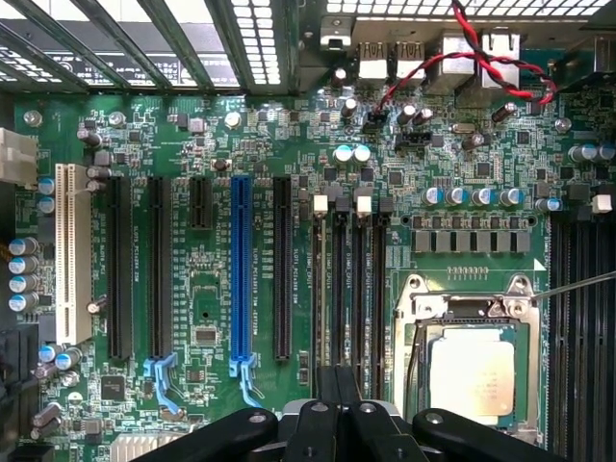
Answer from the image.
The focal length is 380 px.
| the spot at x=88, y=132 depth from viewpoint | 18.1 centimetres |
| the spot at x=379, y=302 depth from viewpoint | 19.5 centimetres |
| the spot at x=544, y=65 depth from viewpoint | 19.0 centimetres |
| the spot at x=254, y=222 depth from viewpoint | 19.4 centimetres |
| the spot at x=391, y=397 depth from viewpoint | 19.5 centimetres |
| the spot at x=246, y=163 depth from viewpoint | 19.4 centimetres |
